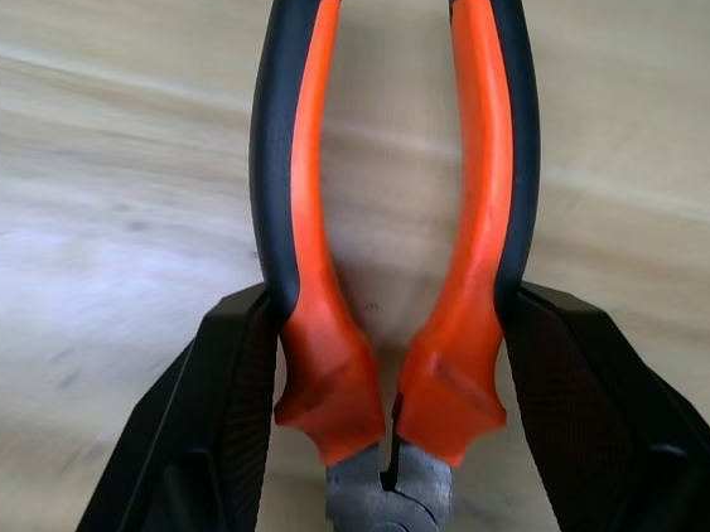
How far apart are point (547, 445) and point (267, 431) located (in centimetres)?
4.5

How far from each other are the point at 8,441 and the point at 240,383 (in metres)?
0.08

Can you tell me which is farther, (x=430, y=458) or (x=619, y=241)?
(x=619, y=241)

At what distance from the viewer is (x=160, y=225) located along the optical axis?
0.400 ft

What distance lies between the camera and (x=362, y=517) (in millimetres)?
88

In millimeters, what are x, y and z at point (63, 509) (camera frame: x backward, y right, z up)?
(-107, -63, -53)

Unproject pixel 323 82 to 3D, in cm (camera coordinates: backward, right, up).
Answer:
(-8.5, -0.5, 3.2)

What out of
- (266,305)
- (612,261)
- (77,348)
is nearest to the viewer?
(266,305)

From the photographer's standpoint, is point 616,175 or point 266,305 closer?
point 266,305

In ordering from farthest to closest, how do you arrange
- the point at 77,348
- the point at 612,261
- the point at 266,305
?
the point at 612,261 > the point at 77,348 > the point at 266,305

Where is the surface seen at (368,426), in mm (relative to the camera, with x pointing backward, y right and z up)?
(-87, 2, -28)

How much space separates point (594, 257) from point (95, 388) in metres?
0.13

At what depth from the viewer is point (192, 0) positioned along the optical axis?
13.4cm

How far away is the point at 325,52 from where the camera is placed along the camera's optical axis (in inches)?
3.32

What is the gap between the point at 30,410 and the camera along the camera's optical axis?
10.9 centimetres

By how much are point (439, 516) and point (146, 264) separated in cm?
8.5

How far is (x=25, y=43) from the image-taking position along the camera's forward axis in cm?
12.5

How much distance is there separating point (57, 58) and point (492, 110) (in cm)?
11.3

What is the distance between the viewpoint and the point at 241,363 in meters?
0.07

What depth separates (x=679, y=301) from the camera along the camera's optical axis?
0.14m

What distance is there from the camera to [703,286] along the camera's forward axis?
14.1 centimetres

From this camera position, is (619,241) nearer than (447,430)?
No

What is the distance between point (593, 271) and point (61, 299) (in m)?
0.14
